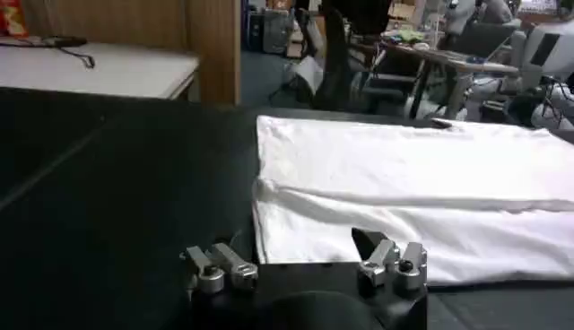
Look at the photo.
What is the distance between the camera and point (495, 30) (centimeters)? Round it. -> 168 centimeters
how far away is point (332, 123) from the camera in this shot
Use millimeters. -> 523 millimeters
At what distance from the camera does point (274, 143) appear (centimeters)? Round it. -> 43 centimeters
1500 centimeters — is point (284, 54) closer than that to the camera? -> Yes
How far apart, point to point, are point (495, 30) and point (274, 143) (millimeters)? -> 1899 millimeters
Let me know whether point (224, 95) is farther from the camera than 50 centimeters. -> Yes
